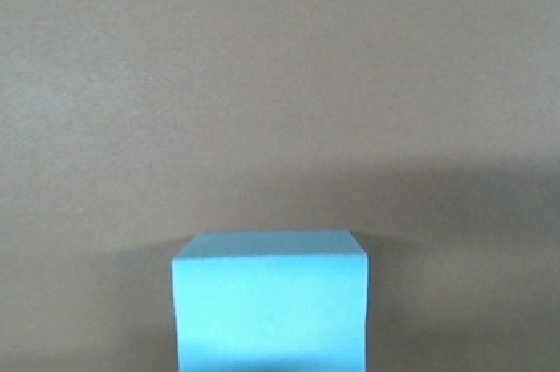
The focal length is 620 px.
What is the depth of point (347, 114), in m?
0.247
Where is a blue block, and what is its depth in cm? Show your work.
Location: (273, 342)
Edges: (177, 342), (367, 341)
Apparent size = sqrt((367 - 177)**2 + (342 - 341)**2) = 190 px
Actual size ~ 5.4 cm
Depth = focal length * actual size / apparent size = 620 * 5.4 / 190 = 17.6 cm
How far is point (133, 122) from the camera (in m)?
0.246
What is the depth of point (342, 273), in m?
0.176
